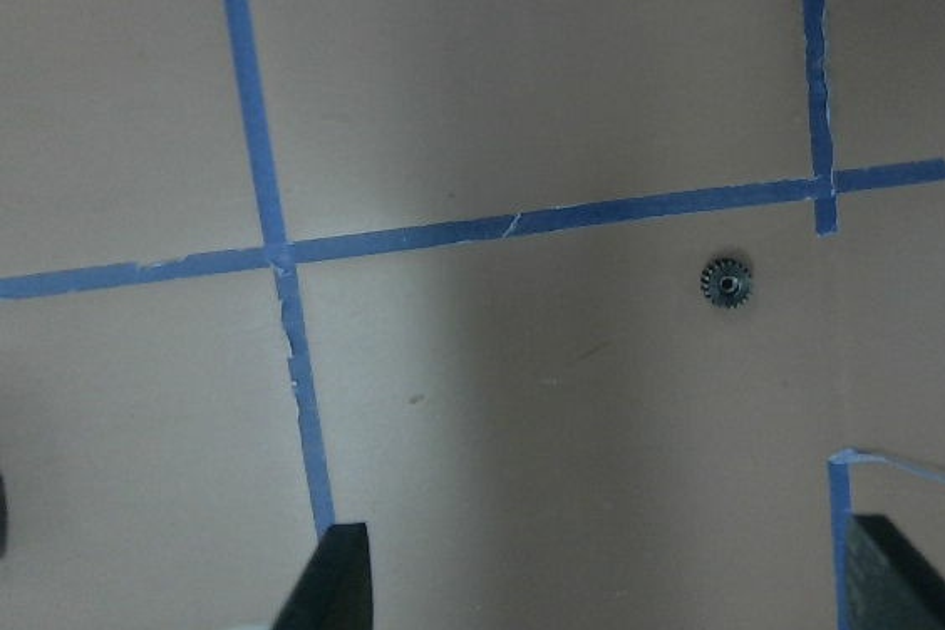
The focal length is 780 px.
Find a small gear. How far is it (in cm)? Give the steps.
Pixel: (728, 278)
Opposite edges: (701, 283), (751, 283)
Apparent size = 751 - 701 = 50 px
True size ≈ 2.2 cm
Depth = focal length * true size / apparent size = 780 * 2.2 / 50 = 34.3 cm
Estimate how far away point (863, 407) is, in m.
0.361
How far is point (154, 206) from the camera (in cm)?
34.1
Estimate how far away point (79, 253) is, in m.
0.343
